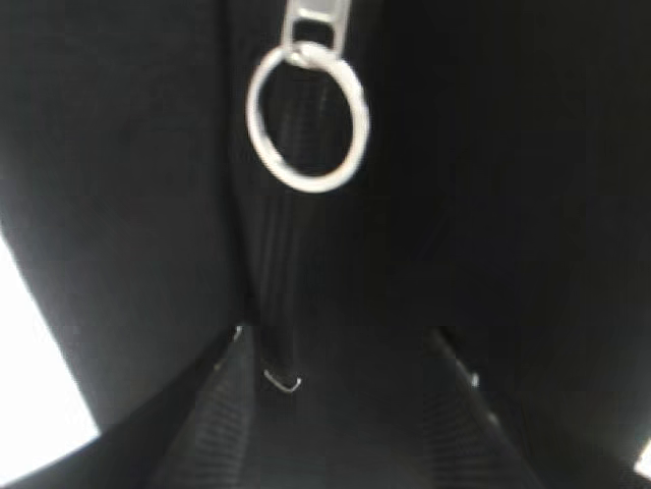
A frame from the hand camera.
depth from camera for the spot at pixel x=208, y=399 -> 8.4 centimeters
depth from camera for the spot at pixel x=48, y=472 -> 6.4 centimeters
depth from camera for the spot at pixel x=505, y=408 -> 8.2 centimeters
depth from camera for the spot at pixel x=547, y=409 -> 11.9 centimeters
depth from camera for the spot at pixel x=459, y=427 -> 8.9 centimeters
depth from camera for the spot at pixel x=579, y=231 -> 10.4 centimeters
